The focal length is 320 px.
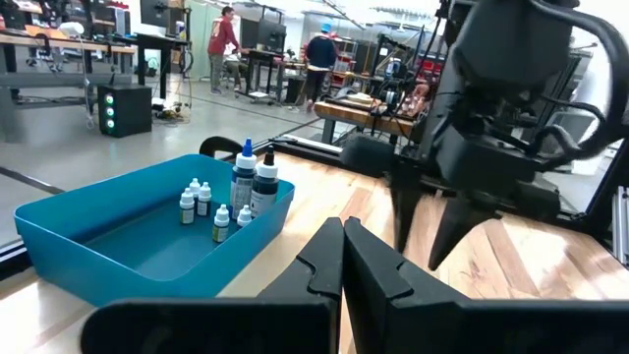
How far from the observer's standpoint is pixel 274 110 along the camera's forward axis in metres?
4.803

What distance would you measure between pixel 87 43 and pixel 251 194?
11.365 ft

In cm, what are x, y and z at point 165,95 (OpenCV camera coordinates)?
(-187.0, -103.5, 390.6)

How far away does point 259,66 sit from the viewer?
15.673 ft

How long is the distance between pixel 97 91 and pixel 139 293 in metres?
3.458

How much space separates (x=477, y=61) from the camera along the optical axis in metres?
0.199

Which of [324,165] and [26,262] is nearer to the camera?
[26,262]

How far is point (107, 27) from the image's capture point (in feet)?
11.186

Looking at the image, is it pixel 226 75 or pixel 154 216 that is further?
pixel 226 75

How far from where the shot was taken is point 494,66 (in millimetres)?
197

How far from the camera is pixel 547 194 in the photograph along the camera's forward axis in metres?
0.265

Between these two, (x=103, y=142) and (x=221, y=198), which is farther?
(x=103, y=142)

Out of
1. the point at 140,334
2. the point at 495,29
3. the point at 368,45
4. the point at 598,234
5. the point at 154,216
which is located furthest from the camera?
the point at 368,45

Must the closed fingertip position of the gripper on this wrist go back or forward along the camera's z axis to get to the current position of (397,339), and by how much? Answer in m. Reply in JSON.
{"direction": "back", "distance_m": 0.054}

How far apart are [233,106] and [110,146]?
6.988 ft

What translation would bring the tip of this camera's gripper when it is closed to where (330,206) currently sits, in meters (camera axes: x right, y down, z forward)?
(0.014, 0.029, 0.459)

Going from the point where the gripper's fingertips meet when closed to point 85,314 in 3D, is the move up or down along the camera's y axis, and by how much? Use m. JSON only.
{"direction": "down", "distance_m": 0.102}

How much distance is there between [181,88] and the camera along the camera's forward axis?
4447mm

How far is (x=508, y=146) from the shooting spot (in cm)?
22.0

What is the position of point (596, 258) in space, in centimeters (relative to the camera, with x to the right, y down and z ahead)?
(48.9, 13.7, 55.1)

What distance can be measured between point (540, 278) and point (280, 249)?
0.378 m

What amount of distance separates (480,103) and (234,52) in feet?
16.263

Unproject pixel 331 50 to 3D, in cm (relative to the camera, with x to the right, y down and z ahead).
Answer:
(20.6, -182.7, 449.6)

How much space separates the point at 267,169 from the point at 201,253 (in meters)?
0.131

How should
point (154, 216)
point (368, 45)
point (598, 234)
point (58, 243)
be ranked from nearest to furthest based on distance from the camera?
point (58, 243) < point (154, 216) < point (598, 234) < point (368, 45)

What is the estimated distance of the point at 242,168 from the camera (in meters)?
0.434

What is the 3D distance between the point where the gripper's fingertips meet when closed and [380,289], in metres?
0.047
